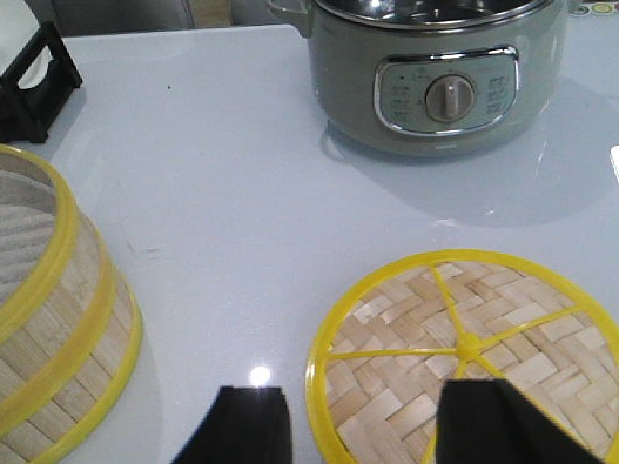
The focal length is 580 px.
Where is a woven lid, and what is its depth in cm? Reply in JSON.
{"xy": [432, 317], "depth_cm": 40.0}
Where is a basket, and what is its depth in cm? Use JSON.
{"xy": [60, 323], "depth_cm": 35.5}
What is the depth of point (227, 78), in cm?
68.0
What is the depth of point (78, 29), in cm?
87.3
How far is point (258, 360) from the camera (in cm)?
42.9
